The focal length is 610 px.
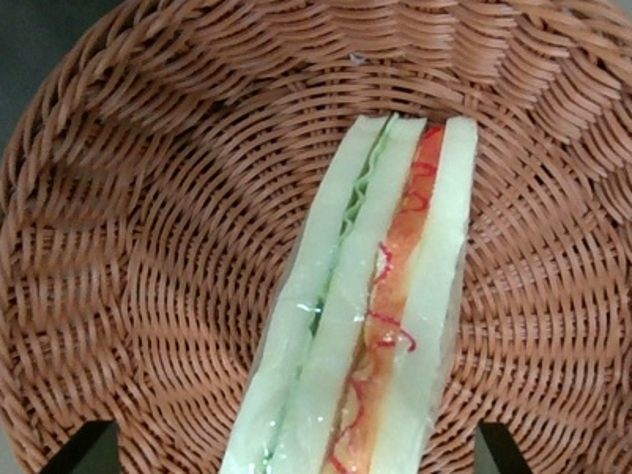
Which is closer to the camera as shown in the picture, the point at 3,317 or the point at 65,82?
the point at 65,82

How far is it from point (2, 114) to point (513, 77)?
0.227 metres

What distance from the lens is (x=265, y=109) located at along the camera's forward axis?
0.250m

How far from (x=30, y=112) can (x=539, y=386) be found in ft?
0.722

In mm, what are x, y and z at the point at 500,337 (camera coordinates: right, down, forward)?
(74, 41, 241)

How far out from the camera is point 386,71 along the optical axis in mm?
235

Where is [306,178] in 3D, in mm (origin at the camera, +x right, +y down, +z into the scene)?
(-3, -24, 249)

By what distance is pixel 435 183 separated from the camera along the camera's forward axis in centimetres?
19.7

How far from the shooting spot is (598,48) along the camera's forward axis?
179 mm

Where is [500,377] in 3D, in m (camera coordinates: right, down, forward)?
(0.076, 0.058, 0.246)

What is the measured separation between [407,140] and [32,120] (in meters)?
0.134

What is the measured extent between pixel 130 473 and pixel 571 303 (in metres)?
0.205

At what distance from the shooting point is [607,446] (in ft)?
0.798

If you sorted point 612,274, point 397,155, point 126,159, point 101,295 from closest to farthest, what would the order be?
point 397,155 → point 612,274 → point 126,159 → point 101,295

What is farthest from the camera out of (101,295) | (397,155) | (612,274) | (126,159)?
(101,295)

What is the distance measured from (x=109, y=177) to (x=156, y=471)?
0.136 m

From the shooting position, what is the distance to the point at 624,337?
0.238 metres

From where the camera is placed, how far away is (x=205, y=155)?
0.260m

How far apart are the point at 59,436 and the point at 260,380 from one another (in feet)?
0.453

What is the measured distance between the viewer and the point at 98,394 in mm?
277

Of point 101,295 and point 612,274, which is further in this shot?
point 101,295

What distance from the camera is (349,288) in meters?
0.181

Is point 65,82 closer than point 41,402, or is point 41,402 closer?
point 65,82
